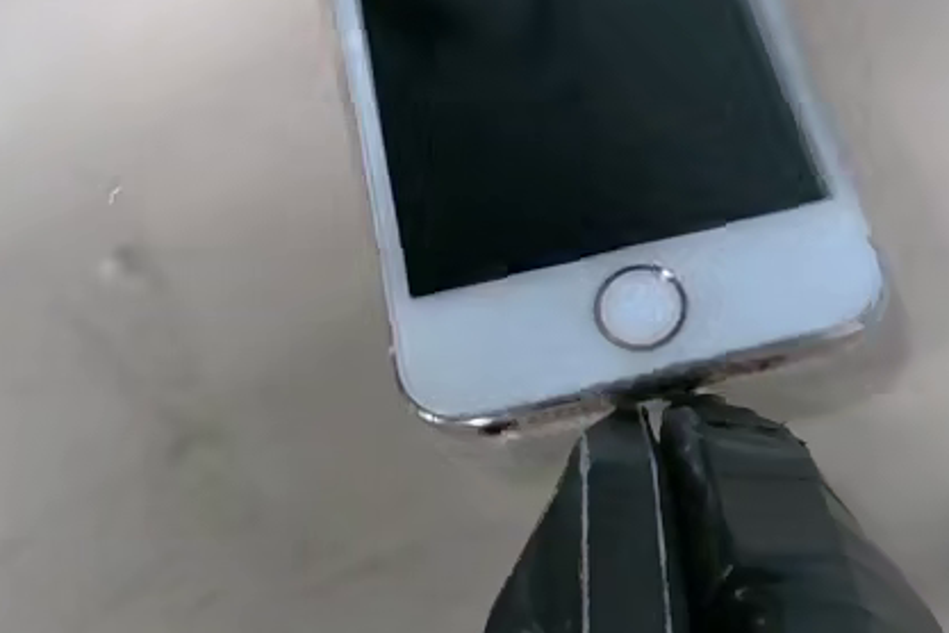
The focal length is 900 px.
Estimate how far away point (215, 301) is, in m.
0.124
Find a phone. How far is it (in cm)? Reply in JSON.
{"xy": [613, 199], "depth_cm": 10.7}
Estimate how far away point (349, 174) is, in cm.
12.3
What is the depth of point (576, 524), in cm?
7.1
